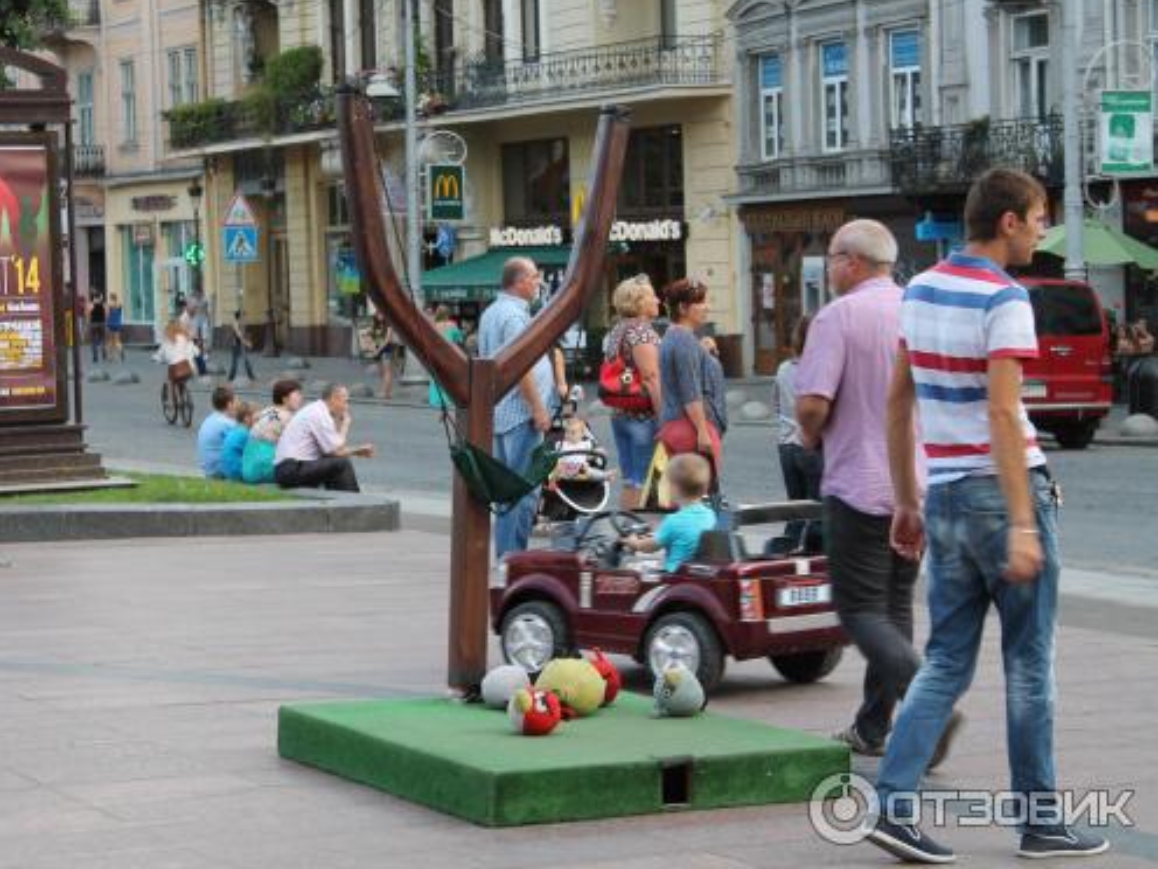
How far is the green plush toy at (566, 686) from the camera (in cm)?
934.4
